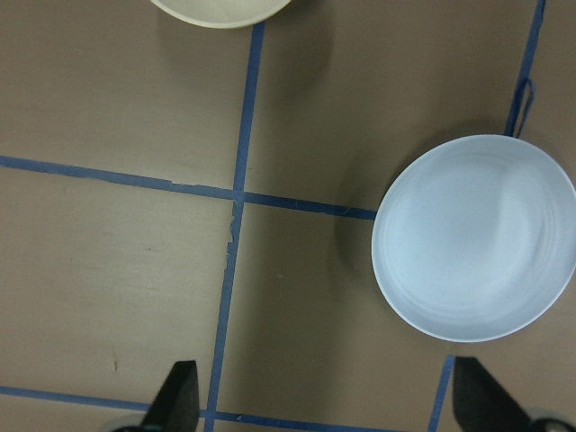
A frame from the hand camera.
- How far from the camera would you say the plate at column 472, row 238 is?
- Approximately 0.415 m
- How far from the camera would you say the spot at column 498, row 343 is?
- Approximately 0.443 m
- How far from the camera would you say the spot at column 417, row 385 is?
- Approximately 0.449 m
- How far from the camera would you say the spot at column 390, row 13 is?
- Approximately 0.369 m
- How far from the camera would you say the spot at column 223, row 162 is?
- Approximately 0.391 m
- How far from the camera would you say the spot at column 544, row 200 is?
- Approximately 0.401 m
